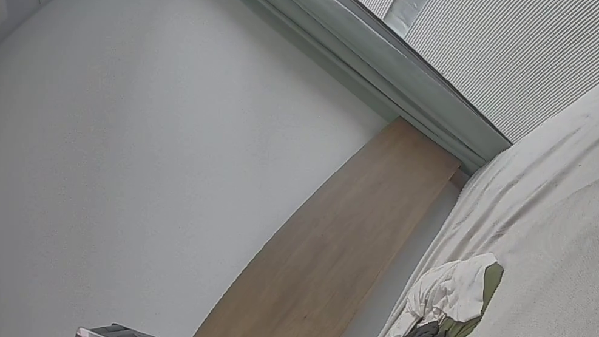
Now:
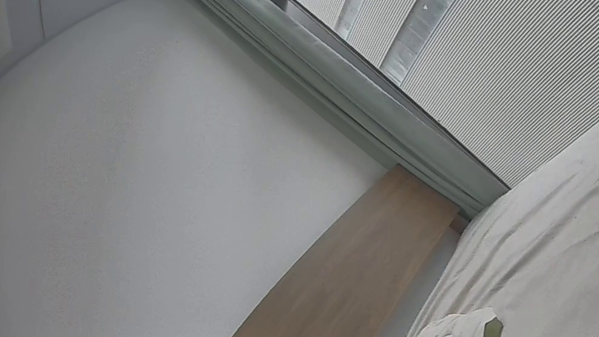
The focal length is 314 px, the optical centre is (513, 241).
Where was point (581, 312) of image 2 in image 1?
[584, 252]
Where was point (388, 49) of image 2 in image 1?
[390, 5]
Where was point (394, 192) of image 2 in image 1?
[395, 144]
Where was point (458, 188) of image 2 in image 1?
[460, 142]
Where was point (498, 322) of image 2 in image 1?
[499, 266]
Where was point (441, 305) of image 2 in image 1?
[441, 254]
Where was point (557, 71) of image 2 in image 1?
[566, 26]
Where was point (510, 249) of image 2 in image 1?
[512, 199]
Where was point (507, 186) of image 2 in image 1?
[510, 141]
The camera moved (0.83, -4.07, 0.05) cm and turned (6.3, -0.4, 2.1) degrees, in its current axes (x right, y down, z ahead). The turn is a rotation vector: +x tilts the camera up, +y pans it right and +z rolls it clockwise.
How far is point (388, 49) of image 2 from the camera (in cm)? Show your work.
Match in image 1: (390, 5)
Lens distortion: too large to triangulate
Depth ~ 125.5 cm
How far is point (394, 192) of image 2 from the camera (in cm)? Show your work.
Match in image 1: (395, 144)
Lens distortion: too large to triangulate
Depth ~ 139.7 cm
